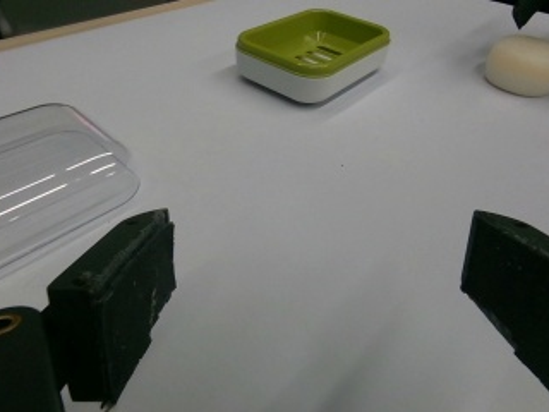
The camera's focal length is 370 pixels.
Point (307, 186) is 0 mm above the work surface.
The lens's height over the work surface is 160 mm.
